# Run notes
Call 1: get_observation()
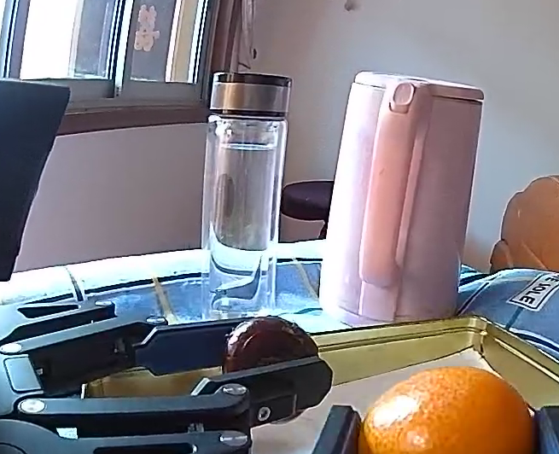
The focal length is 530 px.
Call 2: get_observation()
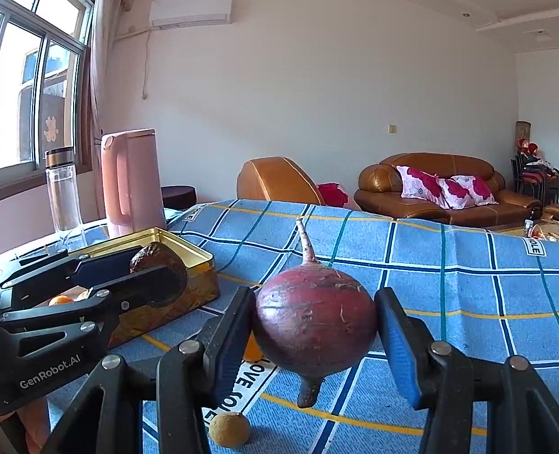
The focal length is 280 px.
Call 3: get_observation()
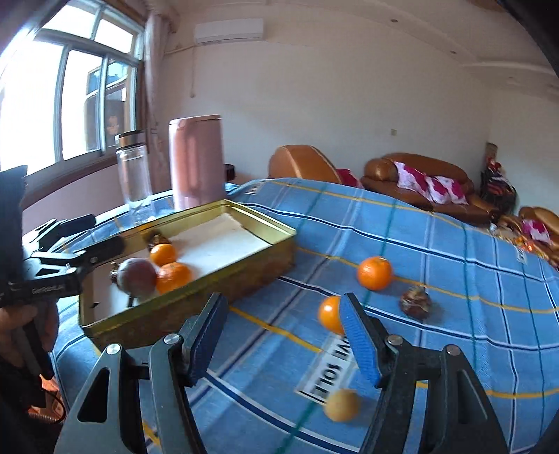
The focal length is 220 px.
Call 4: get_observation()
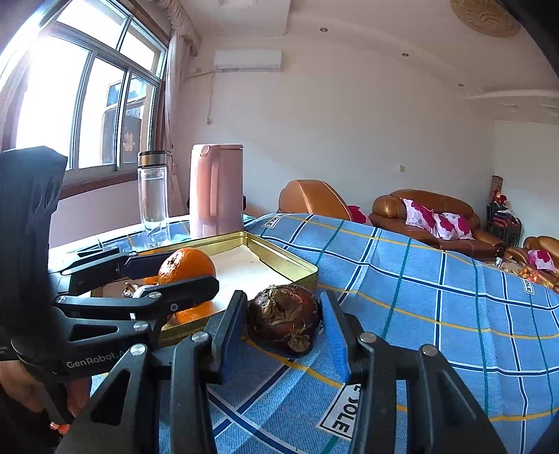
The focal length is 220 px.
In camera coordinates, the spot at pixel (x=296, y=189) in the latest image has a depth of 156 centimetres.
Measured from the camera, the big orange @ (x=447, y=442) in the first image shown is 9 centimetres away.
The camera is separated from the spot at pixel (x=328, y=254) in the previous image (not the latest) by 32 centimetres.
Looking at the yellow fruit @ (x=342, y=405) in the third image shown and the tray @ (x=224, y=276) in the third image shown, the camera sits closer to the yellow fruit.
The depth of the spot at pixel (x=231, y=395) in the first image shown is 15 centimetres.
